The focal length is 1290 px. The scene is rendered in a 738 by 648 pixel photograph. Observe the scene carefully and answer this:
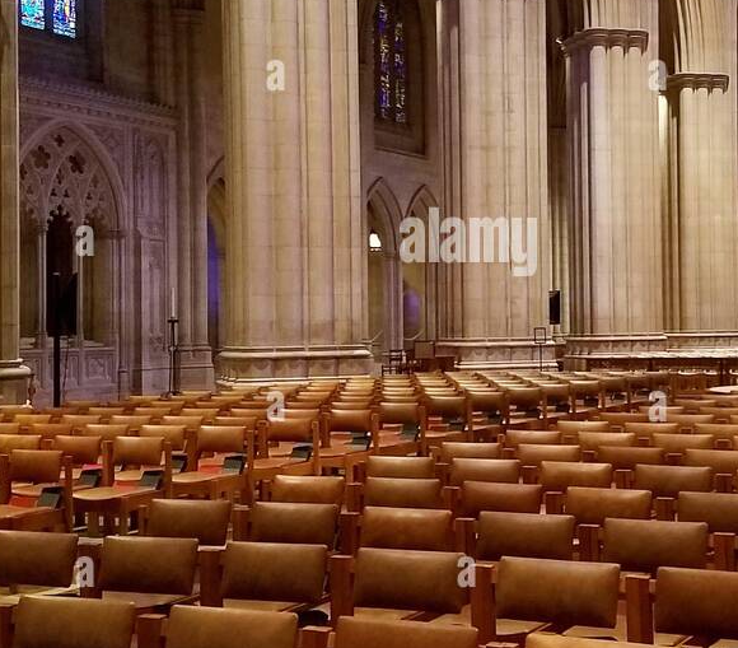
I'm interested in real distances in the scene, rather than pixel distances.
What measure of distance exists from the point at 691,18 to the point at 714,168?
3.65 m

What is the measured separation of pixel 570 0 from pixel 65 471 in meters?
20.8

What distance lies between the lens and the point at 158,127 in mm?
28115

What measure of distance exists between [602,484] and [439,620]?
2288mm

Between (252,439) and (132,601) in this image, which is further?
(252,439)

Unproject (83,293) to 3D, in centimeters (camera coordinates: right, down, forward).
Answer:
(-583, -64, 2690)

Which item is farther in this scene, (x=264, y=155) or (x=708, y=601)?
(x=264, y=155)

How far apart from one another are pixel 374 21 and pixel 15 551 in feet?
97.9

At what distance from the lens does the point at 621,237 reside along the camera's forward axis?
25.8 metres

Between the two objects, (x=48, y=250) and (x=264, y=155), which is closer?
(x=264, y=155)

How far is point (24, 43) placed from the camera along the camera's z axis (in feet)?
84.7

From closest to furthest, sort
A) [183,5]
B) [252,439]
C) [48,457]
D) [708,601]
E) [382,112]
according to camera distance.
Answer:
[708,601], [48,457], [252,439], [183,5], [382,112]

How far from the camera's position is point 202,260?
93.8 ft

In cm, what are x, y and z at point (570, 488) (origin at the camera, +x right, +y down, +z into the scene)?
(101, 82, 639)

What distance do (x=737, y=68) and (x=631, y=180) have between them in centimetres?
1024

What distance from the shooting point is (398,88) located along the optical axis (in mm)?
34744

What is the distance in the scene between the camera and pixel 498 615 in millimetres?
4724

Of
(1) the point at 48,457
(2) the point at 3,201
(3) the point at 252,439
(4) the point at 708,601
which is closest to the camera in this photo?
(4) the point at 708,601

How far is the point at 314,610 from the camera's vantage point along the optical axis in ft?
16.1

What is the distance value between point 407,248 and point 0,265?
21708 mm

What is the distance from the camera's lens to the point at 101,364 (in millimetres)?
26438

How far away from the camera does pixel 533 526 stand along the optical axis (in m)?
5.46

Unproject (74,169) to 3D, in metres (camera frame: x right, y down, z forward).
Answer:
(-5.83, -3.08, 26.09)
